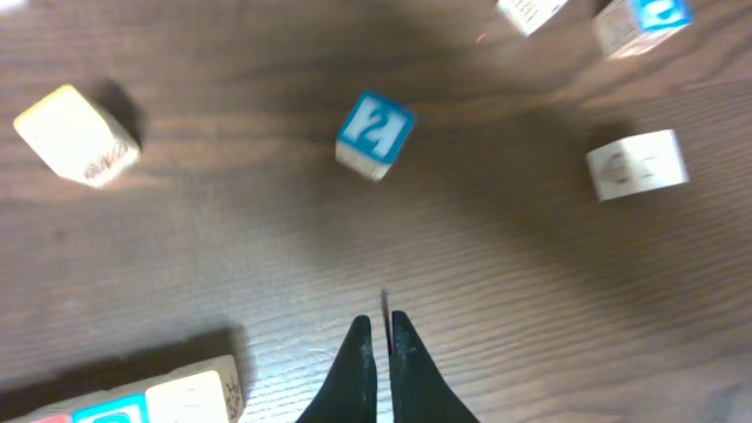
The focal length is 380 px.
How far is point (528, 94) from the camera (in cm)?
23.5
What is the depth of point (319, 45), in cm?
22.3
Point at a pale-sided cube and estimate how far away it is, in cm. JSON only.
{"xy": [74, 134], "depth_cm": 17.0}
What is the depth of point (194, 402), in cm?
16.1
